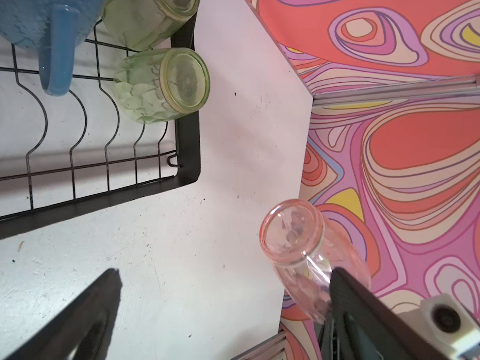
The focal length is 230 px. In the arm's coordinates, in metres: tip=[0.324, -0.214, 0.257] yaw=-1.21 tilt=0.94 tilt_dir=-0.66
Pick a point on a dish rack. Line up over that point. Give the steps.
Dish rack: at (15, 159)
Spot straight below the gripper: (65, 205)
Error right in the picture ≈ -0.032 m
Error up in the picture ≈ 0.042 m
Picture right, in the arm's axes = (cos(yaw), sin(yaw)) = (cos(-1.21), sin(-1.21)) = (0.353, -0.936)
Picture up, in the arm's axes = (-sin(yaw), cos(yaw)) = (0.936, 0.353)
Move = error right × picture right + error up × picture up = -0.032 × (0.353, -0.936) + 0.042 × (0.936, 0.353) = (0.028, 0.045) m
Goal = tip + move = (0.324, -0.214) + (0.028, 0.045) = (0.352, -0.169) m
Distance to move = √(0.028² + 0.045²) = 0.053 m
Already lined up (within 0.02 m)? 0.053 ≥ 0.02, so no
